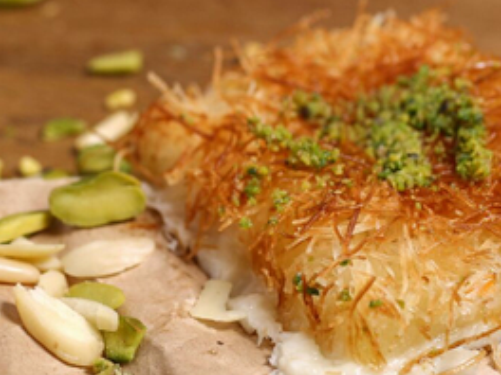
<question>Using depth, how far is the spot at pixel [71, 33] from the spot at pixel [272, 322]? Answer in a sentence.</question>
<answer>They're about 0.104 m apart.</answer>
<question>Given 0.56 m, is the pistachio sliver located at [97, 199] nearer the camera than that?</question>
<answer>Yes</answer>
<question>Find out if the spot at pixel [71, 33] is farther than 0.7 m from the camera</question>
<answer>No</answer>
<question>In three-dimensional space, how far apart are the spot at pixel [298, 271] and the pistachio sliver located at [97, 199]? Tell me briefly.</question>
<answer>0.044 m or so.</answer>
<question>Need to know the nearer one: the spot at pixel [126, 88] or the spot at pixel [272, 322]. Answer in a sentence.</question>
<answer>That's the spot at pixel [272, 322].</answer>
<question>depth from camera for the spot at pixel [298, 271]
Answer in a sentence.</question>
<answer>That's 0.291 m.</answer>
